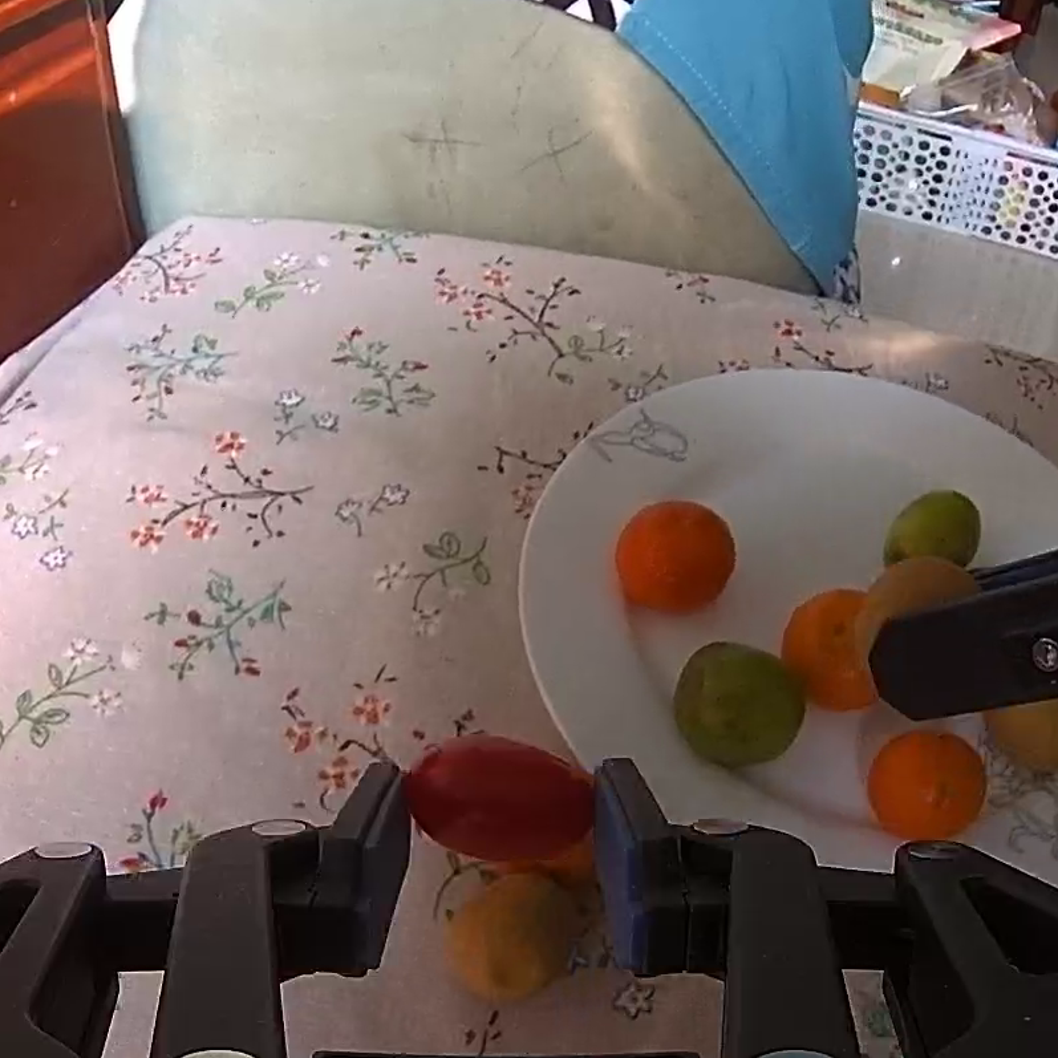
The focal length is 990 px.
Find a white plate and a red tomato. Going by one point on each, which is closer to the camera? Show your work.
White plate: at (806, 459), depth ~ 31.7 cm
Red tomato: at (495, 801), depth ~ 14.7 cm
Compare the depths: 14.7 < 31.7
Closer: red tomato
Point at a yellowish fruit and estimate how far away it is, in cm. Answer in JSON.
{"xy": [1041, 734], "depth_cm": 22.7}
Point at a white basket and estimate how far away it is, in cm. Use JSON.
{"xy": [923, 171], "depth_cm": 111.8}
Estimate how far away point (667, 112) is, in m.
0.35
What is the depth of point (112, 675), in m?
0.26
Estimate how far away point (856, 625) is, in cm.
23.7
